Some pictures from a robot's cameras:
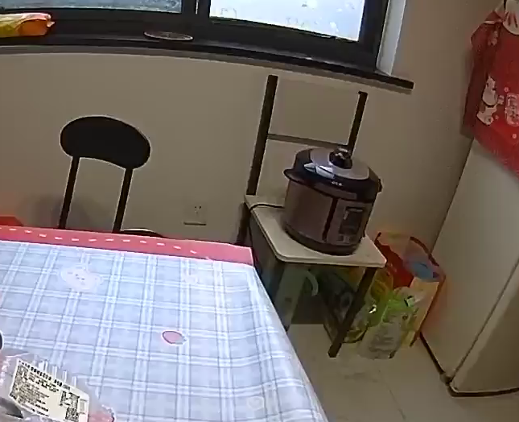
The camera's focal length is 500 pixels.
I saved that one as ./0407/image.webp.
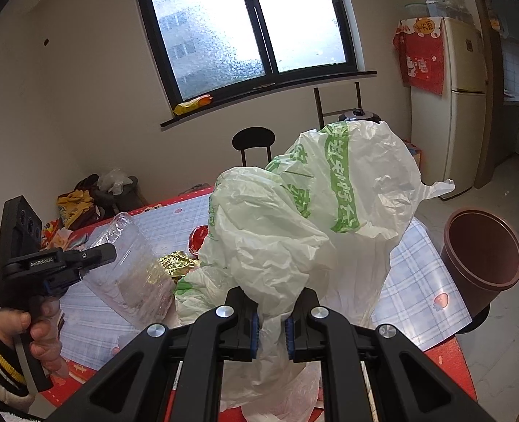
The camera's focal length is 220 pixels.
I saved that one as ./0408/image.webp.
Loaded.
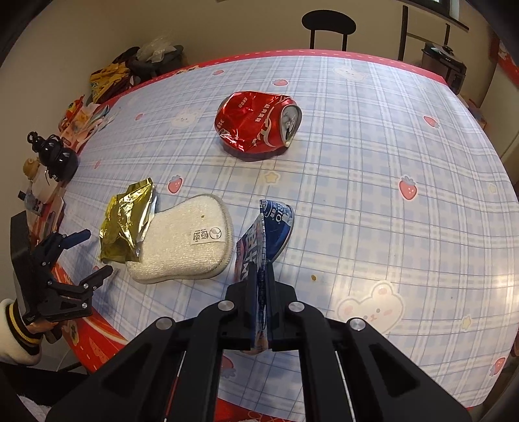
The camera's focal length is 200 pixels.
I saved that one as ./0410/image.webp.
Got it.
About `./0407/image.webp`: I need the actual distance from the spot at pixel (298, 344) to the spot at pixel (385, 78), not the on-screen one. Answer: 0.99 m
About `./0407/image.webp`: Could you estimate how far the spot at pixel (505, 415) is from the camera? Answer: 1.67 m
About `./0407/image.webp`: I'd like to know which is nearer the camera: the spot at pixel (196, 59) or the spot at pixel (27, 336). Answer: the spot at pixel (27, 336)
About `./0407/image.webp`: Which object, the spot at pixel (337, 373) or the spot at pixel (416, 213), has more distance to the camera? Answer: the spot at pixel (416, 213)
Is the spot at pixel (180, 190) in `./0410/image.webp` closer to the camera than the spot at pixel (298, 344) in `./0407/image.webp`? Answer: yes
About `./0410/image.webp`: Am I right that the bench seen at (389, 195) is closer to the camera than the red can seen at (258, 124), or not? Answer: yes
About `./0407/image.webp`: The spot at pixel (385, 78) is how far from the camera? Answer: 1.69 m
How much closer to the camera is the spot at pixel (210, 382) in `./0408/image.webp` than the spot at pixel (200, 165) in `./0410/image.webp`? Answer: 0.21 m
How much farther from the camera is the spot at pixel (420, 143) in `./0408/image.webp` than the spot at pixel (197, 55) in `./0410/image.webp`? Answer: 0.45 m
